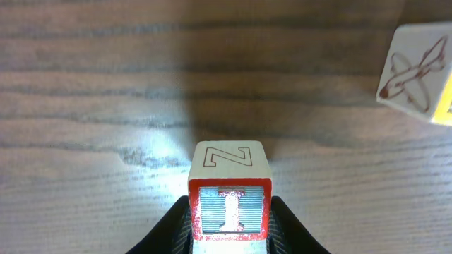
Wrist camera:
**How far away from the viewer does the block at (229, 176) sit?**
0.078 m.

**Judging by the image, how wide do you think the block at (229, 176) is?**
0.028 m.

